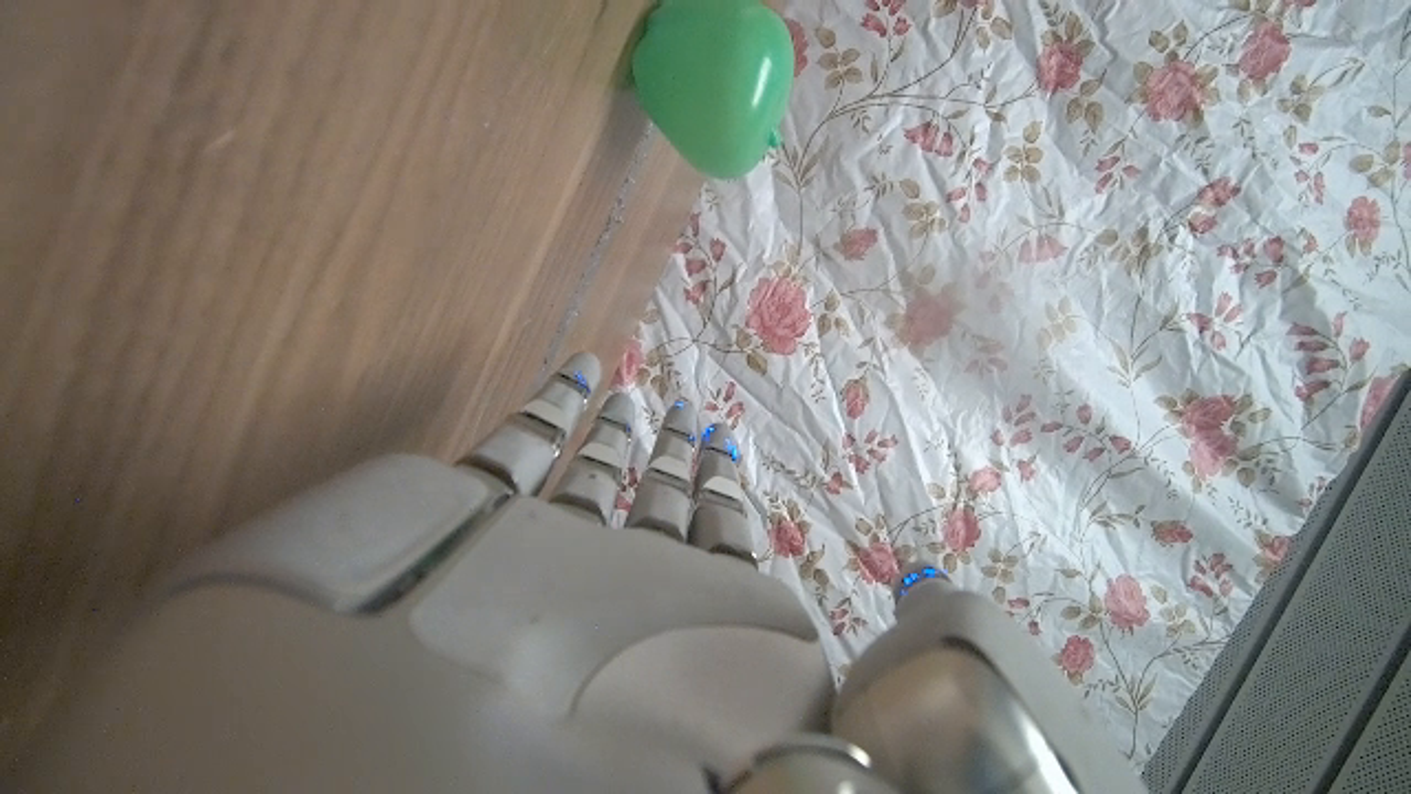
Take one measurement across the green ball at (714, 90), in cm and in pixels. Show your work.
Actual span: about 7.6 cm
Edge pixels: (629, 90), (790, 90)
Apparent span = 790 - 629 = 161 px
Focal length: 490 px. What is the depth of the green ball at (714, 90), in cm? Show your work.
Depth = focal length * actual span / apparent span = 490 * 7.6 / 161 = 23.1 cm
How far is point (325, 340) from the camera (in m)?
0.129
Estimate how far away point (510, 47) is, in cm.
14.6
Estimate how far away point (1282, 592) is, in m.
1.106
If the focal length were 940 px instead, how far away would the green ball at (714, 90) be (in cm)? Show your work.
Depth = focal length * actual span / apparent span = 940 * 7.6 / 161 = 44.4 cm
